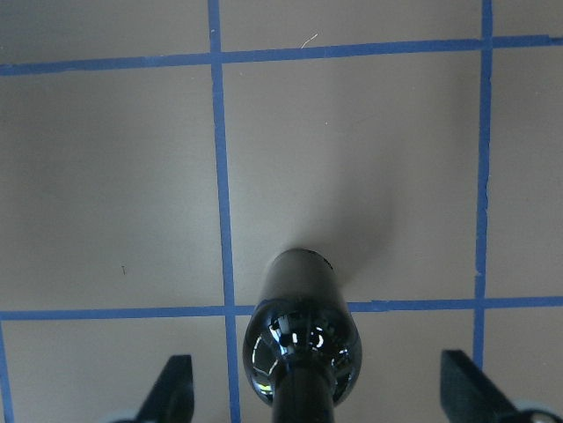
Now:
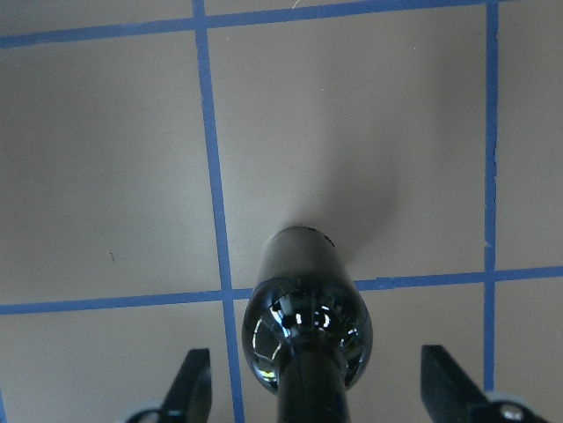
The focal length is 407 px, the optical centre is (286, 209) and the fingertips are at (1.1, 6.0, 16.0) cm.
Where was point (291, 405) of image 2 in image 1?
[284, 417]
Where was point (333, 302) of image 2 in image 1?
[327, 324]
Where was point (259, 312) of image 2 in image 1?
[260, 330]
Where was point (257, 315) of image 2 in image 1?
[257, 333]
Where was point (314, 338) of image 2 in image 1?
[308, 357]
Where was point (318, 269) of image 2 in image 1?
[314, 292]
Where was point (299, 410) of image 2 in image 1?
[290, 418]
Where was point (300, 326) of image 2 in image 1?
[296, 345]
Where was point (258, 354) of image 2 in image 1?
[256, 369]
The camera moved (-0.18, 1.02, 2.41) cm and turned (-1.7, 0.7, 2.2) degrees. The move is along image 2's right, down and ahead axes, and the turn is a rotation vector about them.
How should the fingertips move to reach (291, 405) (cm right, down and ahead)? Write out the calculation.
In image 1: (284, 417)
Lens distortion: small
Without the rotation = (284, 417) rotated by (1.7, -0.7, -2.2) degrees = (287, 402)
Disparity in x = 287 − 291 = -4 px, too small to triangulate
Depth by eye ≈ 15.4 cm
Right of the camera = (x − centre x) × depth / focal length = (291 − 286) × 15.4 / 407 = 0.2 cm
Down from the camera = (y − centre y) × depth / focal length = (405 − 209) × 15.4 / 407 = 7.4 cm
From the fingertips = (right, down, depth) − fingertips = (0.2, 7.4, 15.4) − (1.1, 6.0, 16.0) = (-0.9, 1.4, -0.6) cm
Between the fingers? maybe
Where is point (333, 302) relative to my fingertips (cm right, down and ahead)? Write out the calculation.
In image 1: (327, 324)
Lens distortion: small
Without the rotation = (327, 324) rotated by (1.7, -0.7, -2.2) degrees = (326, 309)
Disparity in x = 326 − 333 = -7 px, too small to triangulate
Depth by eye ≈ 21.3 cm
Right of the camera = (x − centre x) × depth / focal length = (333 − 286) × 21.3 / 407 = 2.5 cm
Down from the camera = (y − centre y) × depth / focal length = (302 − 209) × 21.3 / 407 = 4.9 cm
From the fingertips = (right, down, depth) − fingertips = (2.5, 4.9, 21.3) − (1.1, 6.0, 16.0) = (1.4, -1.1, 5.3) cm
Between the fingers? no
